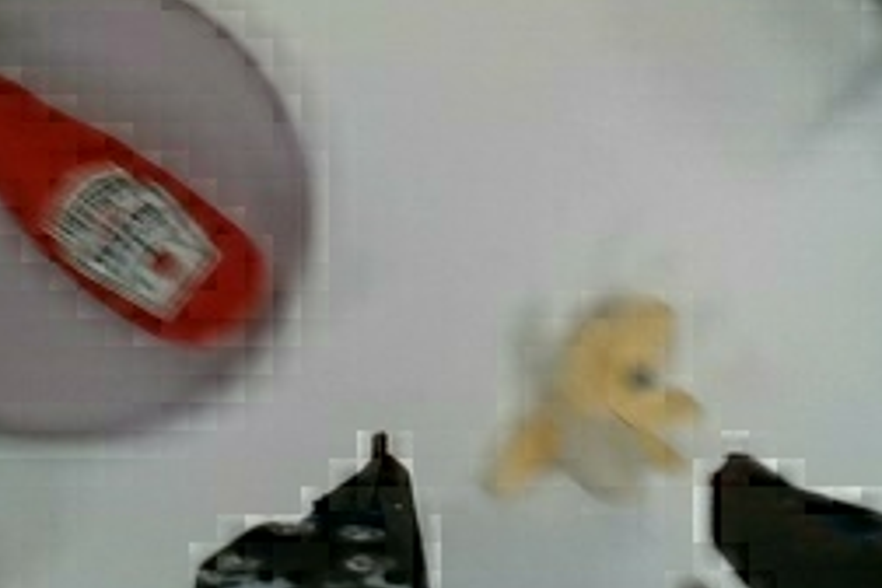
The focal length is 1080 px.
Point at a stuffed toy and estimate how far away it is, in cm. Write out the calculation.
Position in the image: (603, 397)
Endpoints: (591, 490), (597, 309)
Apparent span = √((597 - 591)² + (490 - 309)²) = 181 px
Real span ≈ 9.6 cm
Distance = focal length × real span / apparent span = 1080 × 9.6 / 181 = 57.3 cm
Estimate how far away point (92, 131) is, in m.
0.550
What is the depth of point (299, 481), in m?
0.566
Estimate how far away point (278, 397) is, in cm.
56.6
